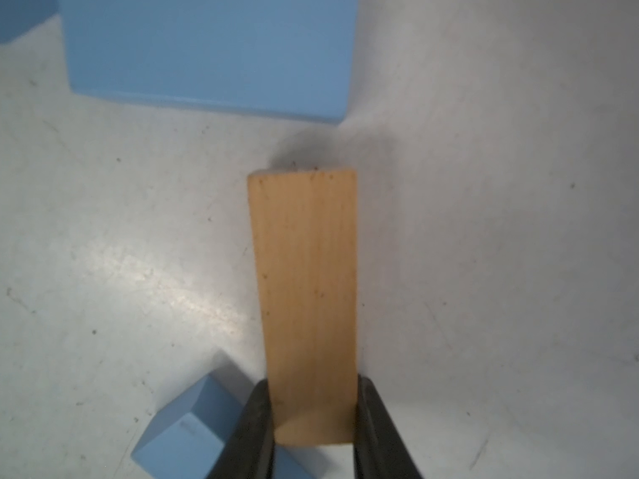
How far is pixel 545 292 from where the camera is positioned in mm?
87

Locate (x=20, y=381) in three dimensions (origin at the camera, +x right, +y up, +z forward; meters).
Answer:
(-0.102, -0.045, 0.096)

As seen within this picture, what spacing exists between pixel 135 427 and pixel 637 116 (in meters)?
0.177

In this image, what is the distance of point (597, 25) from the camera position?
68mm

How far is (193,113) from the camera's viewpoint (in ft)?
0.239

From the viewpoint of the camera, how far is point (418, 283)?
0.086m

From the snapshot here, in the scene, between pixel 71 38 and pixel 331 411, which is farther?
pixel 331 411

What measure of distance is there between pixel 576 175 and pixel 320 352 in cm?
8.3

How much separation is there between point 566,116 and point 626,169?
0.90 inches

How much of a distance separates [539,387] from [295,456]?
8.7cm

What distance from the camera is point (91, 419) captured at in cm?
10.1

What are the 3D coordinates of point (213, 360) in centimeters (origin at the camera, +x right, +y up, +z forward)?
(-3.5, -3.7, 9.4)

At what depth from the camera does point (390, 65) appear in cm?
7.0

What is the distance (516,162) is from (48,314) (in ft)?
0.478

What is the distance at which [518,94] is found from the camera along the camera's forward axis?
72 millimetres

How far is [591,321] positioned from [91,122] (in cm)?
15.5

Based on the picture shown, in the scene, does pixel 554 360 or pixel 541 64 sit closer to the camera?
pixel 541 64

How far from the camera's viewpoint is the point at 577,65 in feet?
0.230

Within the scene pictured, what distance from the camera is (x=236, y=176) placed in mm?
78

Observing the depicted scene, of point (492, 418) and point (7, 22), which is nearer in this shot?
point (7, 22)

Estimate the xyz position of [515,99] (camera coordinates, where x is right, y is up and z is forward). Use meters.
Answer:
(0.050, 0.033, 0.072)
